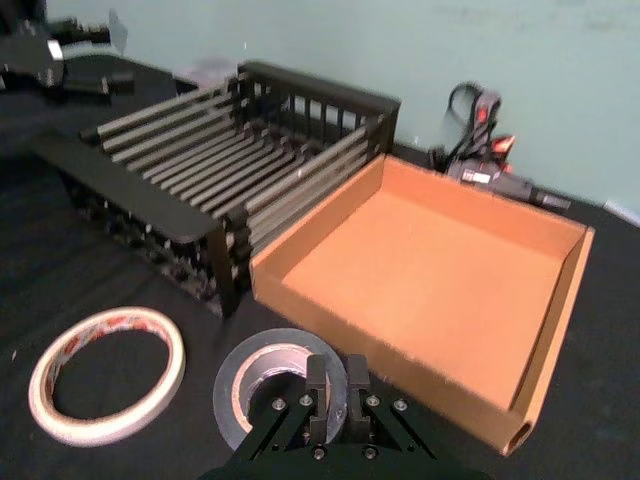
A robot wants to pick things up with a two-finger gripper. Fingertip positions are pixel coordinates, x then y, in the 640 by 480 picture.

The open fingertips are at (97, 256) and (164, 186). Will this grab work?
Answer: Yes

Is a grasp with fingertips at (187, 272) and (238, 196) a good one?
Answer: No

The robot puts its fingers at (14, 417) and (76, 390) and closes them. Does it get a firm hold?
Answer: Yes

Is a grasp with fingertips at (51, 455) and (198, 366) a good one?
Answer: No

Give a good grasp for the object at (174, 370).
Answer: [[17, 431], [76, 394]]

